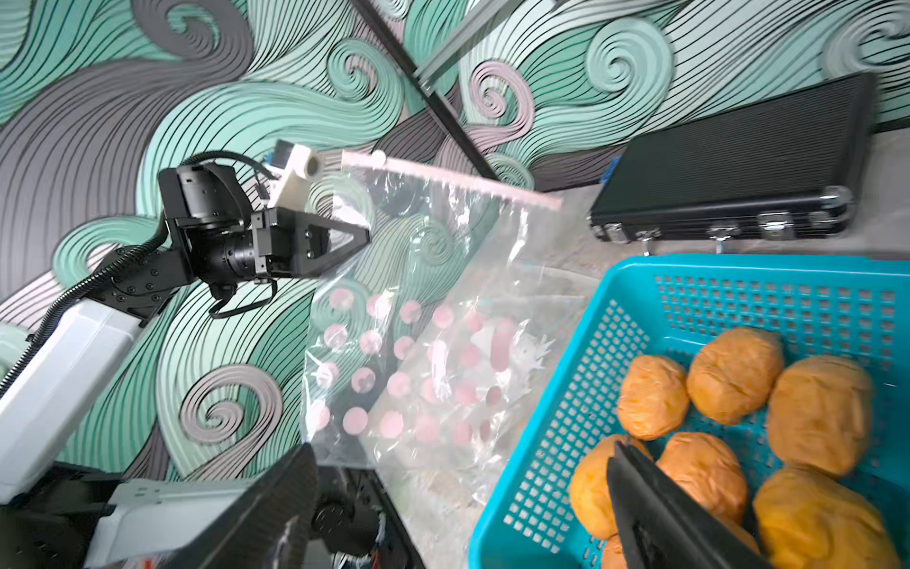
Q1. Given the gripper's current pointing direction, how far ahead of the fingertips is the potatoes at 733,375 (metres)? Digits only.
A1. 0.165

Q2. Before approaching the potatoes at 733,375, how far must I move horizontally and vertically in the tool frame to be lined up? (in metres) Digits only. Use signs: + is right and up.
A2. 0.244, -0.113

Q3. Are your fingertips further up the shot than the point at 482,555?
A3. yes

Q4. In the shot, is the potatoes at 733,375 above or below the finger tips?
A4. above

